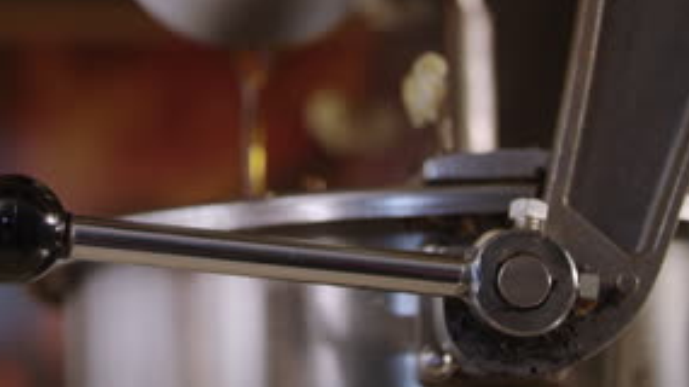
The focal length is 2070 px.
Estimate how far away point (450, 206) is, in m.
0.728
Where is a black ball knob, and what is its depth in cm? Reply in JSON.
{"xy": [13, 228], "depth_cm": 61.9}
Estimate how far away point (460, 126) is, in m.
0.875
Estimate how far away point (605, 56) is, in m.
0.719
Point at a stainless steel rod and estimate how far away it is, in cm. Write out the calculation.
Location: (267, 257)
Opposite edges: (68, 238), (465, 281)
Size in pixels = √((465 − 68)² + (281 − 238)²) = 399 px
Actual size ≈ 12.4 cm
Distance = focal length × actual size ÷ size in pixels = 2070 × 12.4 ÷ 399 = 64.3 cm
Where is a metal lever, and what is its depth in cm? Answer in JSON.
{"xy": [477, 276], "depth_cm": 65.0}
